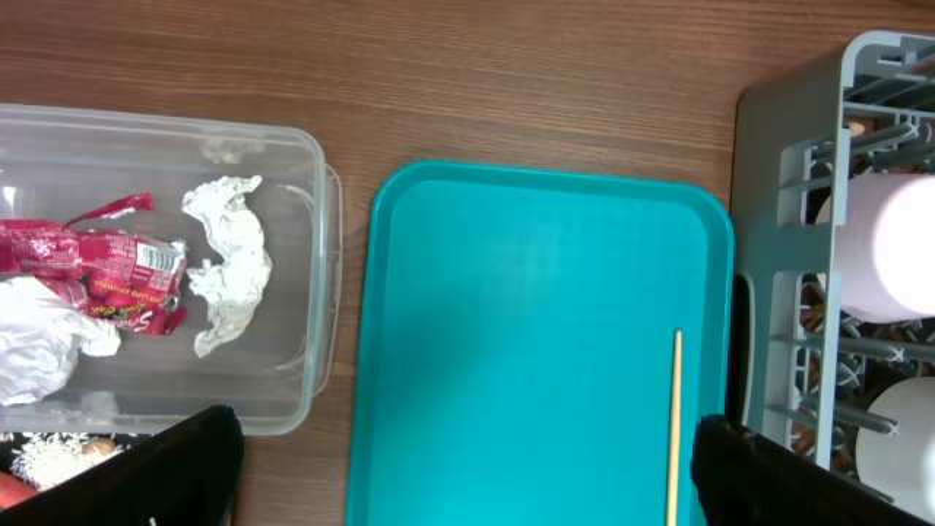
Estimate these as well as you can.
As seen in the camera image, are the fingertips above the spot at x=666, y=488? yes
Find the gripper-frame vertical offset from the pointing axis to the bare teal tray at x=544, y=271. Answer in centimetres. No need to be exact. 11 cm down
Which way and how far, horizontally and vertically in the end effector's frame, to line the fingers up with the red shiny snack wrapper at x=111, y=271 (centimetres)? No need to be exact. 26 cm to the left and 8 cm down
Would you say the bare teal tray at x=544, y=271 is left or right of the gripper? right
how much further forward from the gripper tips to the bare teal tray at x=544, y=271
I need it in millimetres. around 287 mm
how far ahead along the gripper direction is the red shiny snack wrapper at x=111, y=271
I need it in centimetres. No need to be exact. around 24 cm
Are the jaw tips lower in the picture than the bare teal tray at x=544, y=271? yes
